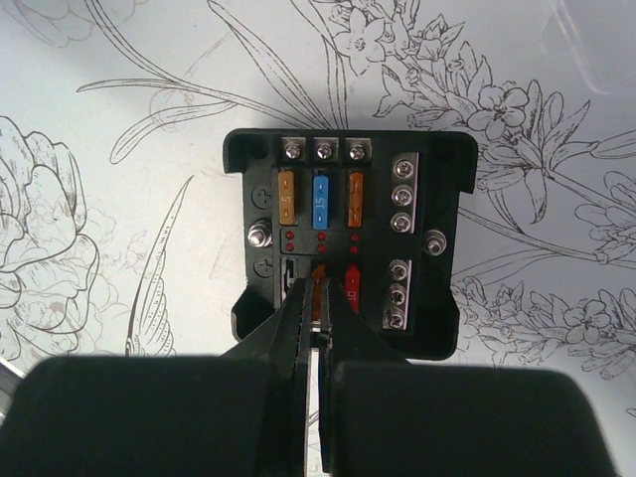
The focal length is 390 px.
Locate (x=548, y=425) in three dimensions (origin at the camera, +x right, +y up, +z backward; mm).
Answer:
(18, -15, -31)

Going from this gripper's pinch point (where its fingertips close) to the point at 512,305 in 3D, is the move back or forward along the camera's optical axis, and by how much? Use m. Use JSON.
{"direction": "forward", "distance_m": 0.025}

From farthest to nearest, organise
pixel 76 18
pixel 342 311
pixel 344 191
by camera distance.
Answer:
pixel 76 18, pixel 344 191, pixel 342 311

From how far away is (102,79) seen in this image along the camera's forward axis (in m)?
0.171

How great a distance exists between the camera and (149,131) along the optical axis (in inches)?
6.87

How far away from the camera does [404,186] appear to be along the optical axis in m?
0.141

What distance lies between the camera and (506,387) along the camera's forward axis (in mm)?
33

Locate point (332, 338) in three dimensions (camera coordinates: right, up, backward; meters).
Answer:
(0.003, -0.022, -0.088)

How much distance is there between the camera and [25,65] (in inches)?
6.84

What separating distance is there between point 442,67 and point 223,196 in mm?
107

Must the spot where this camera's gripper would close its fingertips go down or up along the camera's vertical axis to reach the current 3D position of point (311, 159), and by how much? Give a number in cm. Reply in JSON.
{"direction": "up", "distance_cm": 4.8}

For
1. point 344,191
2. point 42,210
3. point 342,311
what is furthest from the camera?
point 42,210

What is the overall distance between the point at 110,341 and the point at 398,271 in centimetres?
15.8

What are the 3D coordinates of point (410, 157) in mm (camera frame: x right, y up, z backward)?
(32, 30, -139)

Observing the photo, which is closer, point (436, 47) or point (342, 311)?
point (342, 311)

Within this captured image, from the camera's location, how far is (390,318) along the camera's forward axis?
0.496 ft

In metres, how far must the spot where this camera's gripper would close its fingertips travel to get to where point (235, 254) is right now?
0.051

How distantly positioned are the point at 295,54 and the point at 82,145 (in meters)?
0.108

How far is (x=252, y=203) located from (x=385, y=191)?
2.07 inches

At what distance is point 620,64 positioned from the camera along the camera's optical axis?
0.145m

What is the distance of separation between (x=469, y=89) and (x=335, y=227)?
7.7 cm

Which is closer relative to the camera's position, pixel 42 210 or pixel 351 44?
pixel 351 44

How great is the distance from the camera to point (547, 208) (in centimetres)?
16.2

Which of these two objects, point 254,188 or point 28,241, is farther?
point 28,241

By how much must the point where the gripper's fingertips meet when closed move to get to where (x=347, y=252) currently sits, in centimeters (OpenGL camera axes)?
(1.6, 1.3, -0.1)

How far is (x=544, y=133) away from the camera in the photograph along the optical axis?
155 mm

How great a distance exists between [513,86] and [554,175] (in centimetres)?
4.0
